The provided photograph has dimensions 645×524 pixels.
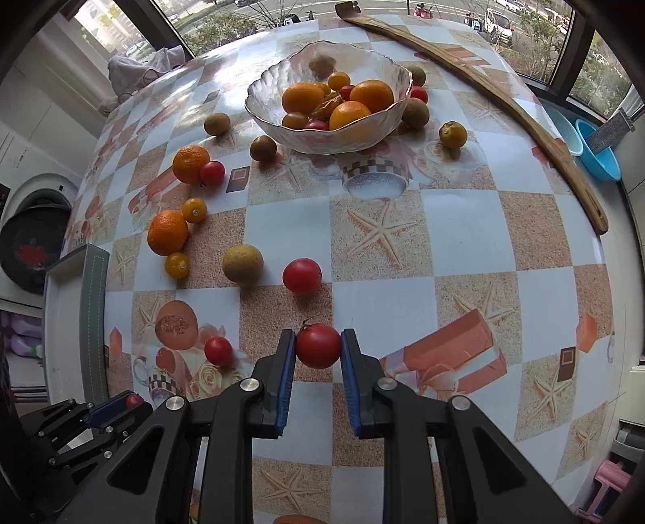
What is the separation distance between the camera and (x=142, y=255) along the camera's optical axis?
20.4cm

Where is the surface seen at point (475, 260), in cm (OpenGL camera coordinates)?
(10.4, 1.0, -13.9)

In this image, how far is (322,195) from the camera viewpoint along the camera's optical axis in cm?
17.2

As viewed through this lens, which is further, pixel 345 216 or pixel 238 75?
pixel 238 75

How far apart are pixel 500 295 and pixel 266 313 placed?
0.158 meters

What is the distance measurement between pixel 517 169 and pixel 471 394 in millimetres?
179

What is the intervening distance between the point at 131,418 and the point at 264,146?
237 mm

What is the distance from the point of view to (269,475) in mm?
136

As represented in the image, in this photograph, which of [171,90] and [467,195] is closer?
[467,195]

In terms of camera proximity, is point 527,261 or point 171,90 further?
point 171,90

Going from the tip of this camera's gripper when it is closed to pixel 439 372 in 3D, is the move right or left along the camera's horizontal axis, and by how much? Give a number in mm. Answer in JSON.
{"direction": "right", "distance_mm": 74}

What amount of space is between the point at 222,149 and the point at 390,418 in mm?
249

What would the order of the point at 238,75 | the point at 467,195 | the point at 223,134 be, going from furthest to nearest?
the point at 238,75 → the point at 223,134 → the point at 467,195

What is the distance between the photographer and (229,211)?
0.188 m

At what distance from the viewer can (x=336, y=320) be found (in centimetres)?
15.2

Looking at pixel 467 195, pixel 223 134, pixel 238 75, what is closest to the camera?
pixel 467 195

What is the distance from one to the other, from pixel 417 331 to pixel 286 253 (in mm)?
99

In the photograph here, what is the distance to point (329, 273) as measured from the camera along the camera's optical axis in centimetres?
15.9

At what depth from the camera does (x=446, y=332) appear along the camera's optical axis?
0.441 feet

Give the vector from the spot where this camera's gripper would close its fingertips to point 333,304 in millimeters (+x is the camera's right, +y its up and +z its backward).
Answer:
(10, 18, -25)

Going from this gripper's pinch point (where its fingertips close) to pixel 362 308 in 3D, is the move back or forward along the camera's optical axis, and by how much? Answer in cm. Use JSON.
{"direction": "forward", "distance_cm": 2.0}

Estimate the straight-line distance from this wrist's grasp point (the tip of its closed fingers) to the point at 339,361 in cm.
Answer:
2.6

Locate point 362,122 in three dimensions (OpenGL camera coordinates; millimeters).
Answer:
(27, 90, -124)

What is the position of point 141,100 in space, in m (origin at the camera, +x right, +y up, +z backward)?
(-0.349, 0.349, -0.307)

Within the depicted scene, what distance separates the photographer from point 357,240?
15.9cm

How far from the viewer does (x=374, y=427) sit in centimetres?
6.1
